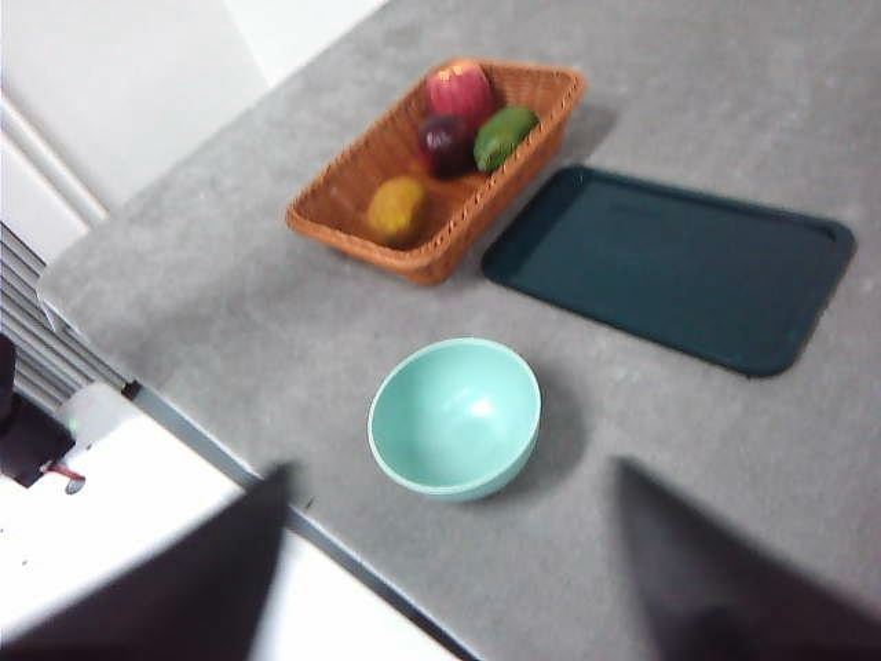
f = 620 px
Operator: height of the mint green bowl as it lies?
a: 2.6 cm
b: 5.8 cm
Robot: b
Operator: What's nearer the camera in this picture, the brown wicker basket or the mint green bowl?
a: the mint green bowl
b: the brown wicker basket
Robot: a
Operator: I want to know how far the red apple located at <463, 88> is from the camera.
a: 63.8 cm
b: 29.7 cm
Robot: a
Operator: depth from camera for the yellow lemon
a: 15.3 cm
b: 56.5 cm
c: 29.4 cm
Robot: b
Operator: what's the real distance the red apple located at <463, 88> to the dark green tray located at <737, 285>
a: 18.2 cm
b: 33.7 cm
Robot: b
